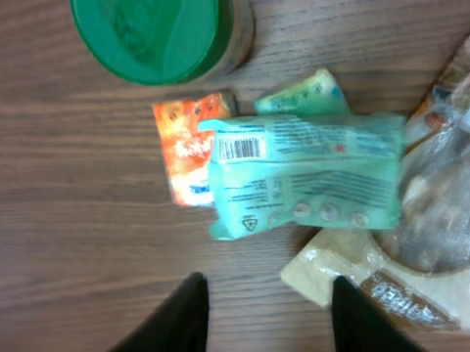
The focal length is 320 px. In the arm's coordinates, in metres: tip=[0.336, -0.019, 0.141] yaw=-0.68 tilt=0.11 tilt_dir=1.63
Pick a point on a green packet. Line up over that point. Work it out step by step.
Green packet: at (305, 171)
Going straight down, the gripper lands at: (290, 184)
Offset right in the image ≈ 0.009 m
Offset up in the image ≈ 0.007 m
Image right, in the arm's axes = (cos(yaw), sin(yaw)) = (cos(-0.68), sin(-0.68)) = (0.778, -0.629)
Image up, in the arm's axes = (-sin(yaw), cos(yaw)) = (0.629, 0.778)
Move = offset right * image right + offset up * image up = 0.009 * (0.778, -0.629) + 0.007 * (0.629, 0.778) = (0.011, 0.000) m
New position = tip + move = (0.336, -0.019) + (0.011, 0.000) = (0.347, -0.019) m
Distance to move = sqrt(0.011^2 + 0.000^2) = 0.011 m
Lined up already (within 0.02 m)? 0.011 < 0.02, so yes
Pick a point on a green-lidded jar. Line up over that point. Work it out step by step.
Green-lidded jar: at (164, 42)
Going straight down, the gripper lands at: (290, 184)
Offset right in the image ≈ -0.055 m
Offset up in the image ≈ 0.073 m
Image right, in the arm's axes = (cos(yaw), sin(yaw)) = (cos(-0.68), sin(-0.68)) = (0.778, -0.629)
Image up, in the arm's axes = (-sin(yaw), cos(yaw)) = (0.629, 0.778)
Move = offset right * image right + offset up * image up = -0.055 * (0.778, -0.629) + 0.073 * (0.629, 0.778) = (0.003, 0.091) m
New position = tip + move = (0.336, -0.019) + (0.003, 0.091) = (0.339, 0.072) m
Distance to move = sqrt(0.003^2 + 0.091^2) = 0.091 m
Lined up already (within 0.02 m)? 0.091 >= 0.02, so no
